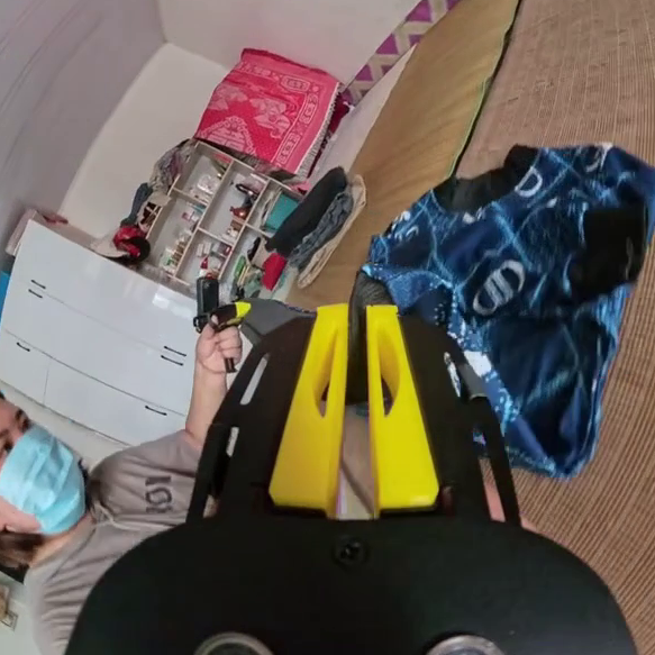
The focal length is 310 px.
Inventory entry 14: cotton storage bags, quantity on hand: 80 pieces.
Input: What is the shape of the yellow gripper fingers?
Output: Long and tapered
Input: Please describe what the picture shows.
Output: The picture shows a bedroom viewed from a gripper with yellow fingers, with a blue patterned garment on a brown surface to the right, a masked person holding a device to the left, and a white chest of drawers and a compartmented organizer behind.
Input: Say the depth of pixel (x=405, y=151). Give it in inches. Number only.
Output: 41.2
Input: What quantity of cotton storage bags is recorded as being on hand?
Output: The recorded quantity on hand is 80 pieces.
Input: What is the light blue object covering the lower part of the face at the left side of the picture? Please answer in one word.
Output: Mask
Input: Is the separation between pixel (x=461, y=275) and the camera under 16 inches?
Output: no
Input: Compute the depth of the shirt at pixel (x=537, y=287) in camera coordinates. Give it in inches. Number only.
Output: 14.2
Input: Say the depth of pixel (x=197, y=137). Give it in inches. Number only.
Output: 108.2
